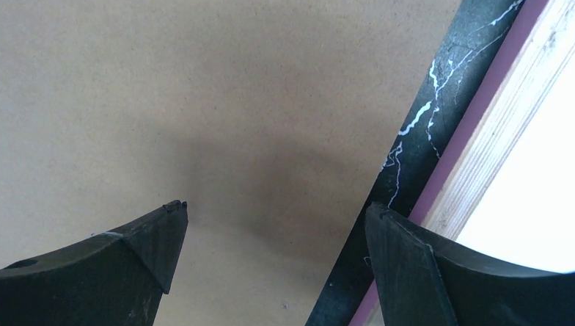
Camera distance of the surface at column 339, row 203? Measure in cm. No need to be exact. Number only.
15

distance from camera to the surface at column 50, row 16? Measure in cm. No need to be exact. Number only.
16

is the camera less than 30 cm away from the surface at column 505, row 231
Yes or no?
Yes.

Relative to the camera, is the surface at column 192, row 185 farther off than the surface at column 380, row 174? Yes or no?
Yes.

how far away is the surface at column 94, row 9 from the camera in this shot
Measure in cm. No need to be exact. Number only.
15

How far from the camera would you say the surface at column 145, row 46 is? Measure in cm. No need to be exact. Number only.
15

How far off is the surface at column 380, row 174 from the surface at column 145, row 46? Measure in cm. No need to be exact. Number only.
12

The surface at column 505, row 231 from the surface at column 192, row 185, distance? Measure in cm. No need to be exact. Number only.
15

